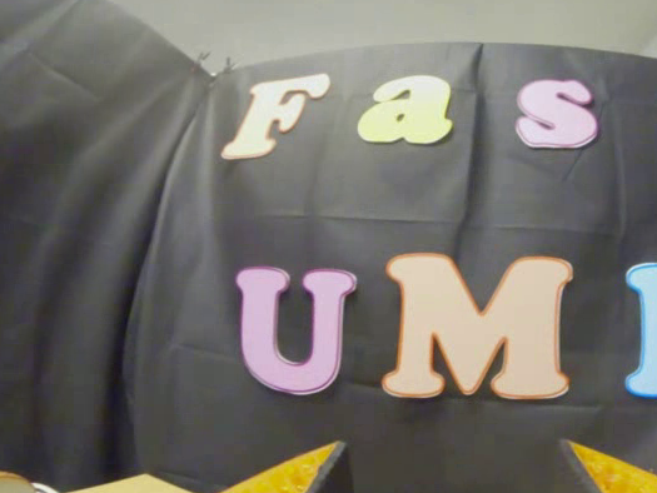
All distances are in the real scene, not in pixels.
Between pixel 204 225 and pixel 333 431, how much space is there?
2.071ft

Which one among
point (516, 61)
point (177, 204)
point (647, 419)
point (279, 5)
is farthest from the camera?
point (279, 5)

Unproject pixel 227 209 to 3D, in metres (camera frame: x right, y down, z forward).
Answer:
(-0.258, -0.107, 1.008)

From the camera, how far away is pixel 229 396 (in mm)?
838

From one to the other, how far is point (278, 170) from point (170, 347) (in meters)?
0.55

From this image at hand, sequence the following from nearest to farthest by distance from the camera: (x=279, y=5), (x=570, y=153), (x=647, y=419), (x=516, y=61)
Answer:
(x=647, y=419), (x=570, y=153), (x=516, y=61), (x=279, y=5)

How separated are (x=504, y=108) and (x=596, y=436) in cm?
81.1

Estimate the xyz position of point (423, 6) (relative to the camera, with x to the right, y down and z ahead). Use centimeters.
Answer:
(34.0, -139.2, 170.1)

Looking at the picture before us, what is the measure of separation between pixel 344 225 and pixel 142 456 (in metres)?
0.85

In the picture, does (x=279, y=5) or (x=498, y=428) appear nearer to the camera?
(x=498, y=428)

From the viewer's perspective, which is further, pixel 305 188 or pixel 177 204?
pixel 177 204

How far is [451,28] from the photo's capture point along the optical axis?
5.907 ft

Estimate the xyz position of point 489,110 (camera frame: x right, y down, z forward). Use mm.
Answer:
(335, -359, 825)

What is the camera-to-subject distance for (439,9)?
5.572 feet

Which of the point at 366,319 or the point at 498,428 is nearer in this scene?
the point at 498,428

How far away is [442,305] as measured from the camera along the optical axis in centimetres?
72.0

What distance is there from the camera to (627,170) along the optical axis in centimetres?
66.1

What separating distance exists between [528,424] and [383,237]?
500 mm

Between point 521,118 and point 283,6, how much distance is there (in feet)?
5.55

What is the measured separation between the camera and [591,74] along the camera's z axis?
30.34 inches

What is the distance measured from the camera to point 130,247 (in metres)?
1.04

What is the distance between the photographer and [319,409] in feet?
2.47

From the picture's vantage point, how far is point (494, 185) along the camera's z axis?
0.76m
